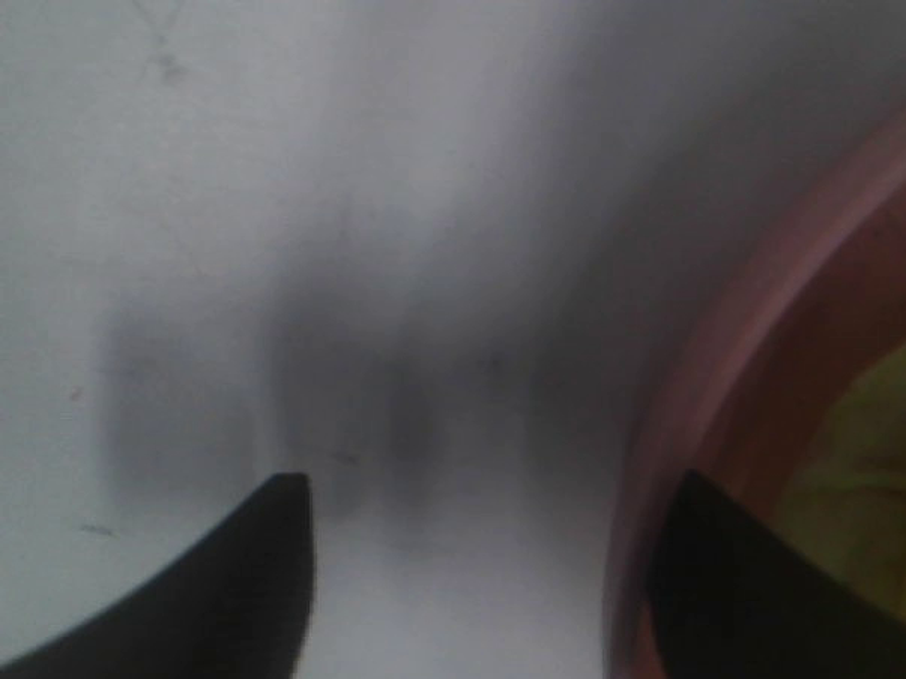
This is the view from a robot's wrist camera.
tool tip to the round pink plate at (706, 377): 0.043 meters
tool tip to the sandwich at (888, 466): 0.063 meters
